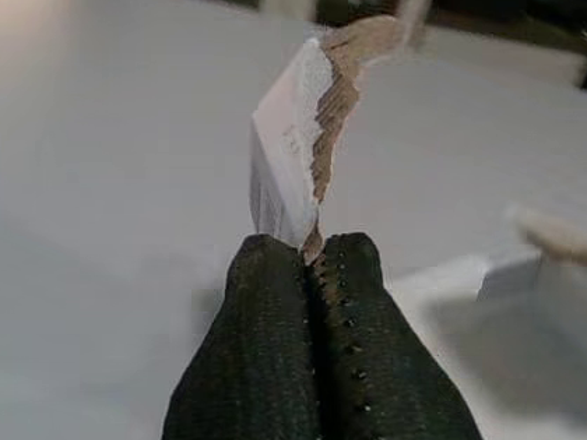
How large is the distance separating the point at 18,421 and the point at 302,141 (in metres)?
0.100

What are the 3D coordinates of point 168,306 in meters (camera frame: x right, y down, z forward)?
(-0.043, 0.029, 0.189)

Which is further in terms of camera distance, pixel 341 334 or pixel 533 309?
pixel 533 309

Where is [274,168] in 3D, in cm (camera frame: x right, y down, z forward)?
(-0.4, -1.1, 11.9)

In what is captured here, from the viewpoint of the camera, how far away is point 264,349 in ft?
0.213

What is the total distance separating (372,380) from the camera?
64 mm

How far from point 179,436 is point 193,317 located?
131 mm

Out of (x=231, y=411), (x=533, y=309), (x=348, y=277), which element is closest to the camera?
(x=231, y=411)

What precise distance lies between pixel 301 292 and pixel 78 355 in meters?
0.108

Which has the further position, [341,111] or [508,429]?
[508,429]

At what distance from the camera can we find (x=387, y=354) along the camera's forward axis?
67 mm

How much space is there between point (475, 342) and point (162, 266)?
120 millimetres

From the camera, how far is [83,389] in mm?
153

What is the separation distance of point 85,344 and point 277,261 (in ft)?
0.350

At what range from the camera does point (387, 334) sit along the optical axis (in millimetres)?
70

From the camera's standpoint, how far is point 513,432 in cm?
18.3

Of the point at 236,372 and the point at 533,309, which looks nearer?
the point at 236,372

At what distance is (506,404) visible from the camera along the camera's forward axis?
0.630 feet

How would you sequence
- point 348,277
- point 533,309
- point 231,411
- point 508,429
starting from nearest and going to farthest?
point 231,411
point 348,277
point 508,429
point 533,309

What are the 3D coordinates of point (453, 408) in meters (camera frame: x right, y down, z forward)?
(0.018, 0.021, 0.064)

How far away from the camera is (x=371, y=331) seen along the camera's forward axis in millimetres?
70

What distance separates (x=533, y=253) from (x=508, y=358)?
0.259ft

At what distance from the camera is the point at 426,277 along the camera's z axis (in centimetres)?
24.3
